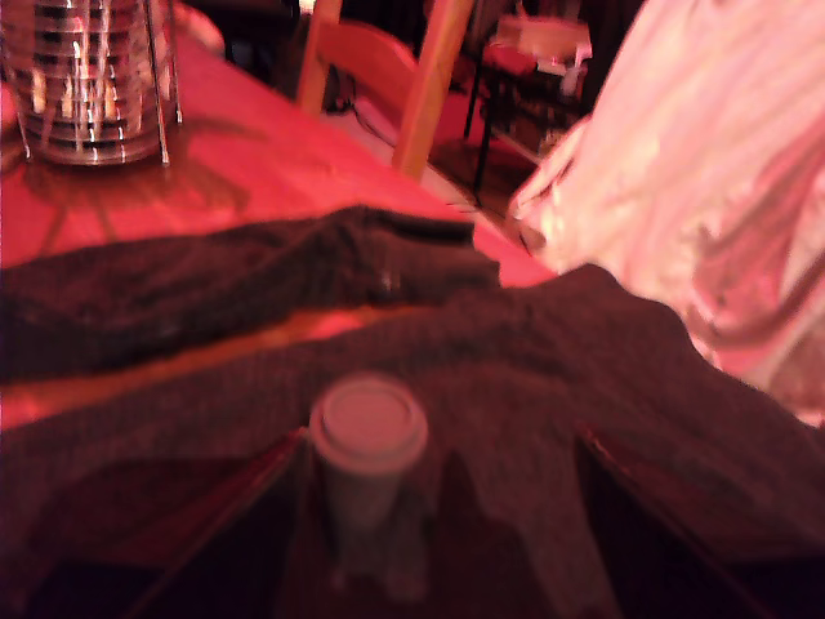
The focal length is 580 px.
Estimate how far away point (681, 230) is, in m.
0.450
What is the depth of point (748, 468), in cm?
22.2
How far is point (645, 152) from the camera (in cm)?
45.8
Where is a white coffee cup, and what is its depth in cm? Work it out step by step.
Position in the image: (368, 422)
Edge pixels: (354, 374), (389, 510)
Apparent span = √((389 − 354)² + (510 − 374)²) = 140 px
Physical span ≈ 4.4 cm
Distance = focal length × physical span / apparent span = 580 × 4.4 / 140 = 18.2 cm
